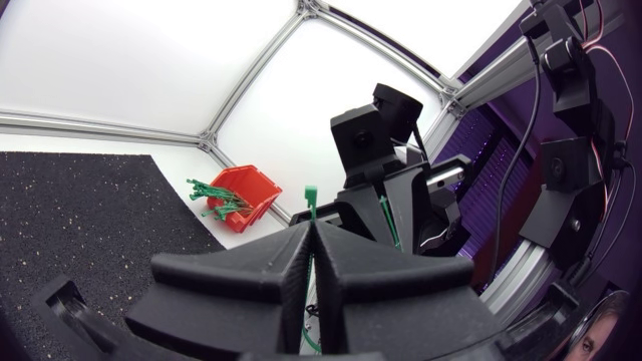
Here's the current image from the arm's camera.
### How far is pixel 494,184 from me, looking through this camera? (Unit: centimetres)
202.9

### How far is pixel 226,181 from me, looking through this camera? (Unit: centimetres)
62.7

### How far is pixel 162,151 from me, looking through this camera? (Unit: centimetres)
64.1

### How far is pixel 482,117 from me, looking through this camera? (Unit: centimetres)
222.2

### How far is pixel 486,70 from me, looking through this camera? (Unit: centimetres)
41.8

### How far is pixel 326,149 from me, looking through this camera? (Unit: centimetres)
83.4

